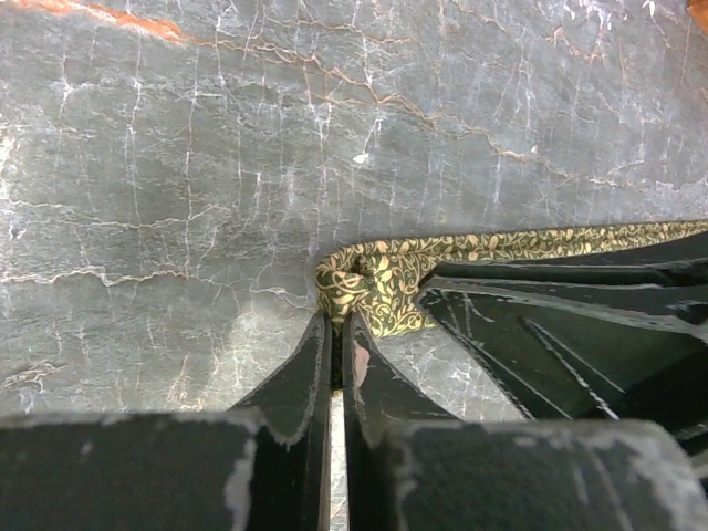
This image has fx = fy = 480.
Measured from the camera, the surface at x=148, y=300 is 0.167 m away.
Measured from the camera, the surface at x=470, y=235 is 0.231 m away.
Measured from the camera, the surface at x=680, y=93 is 0.312 m away.
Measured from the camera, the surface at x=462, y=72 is 0.222 m away.
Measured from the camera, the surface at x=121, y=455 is 0.032 m away.
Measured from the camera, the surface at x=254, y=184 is 0.181 m away.
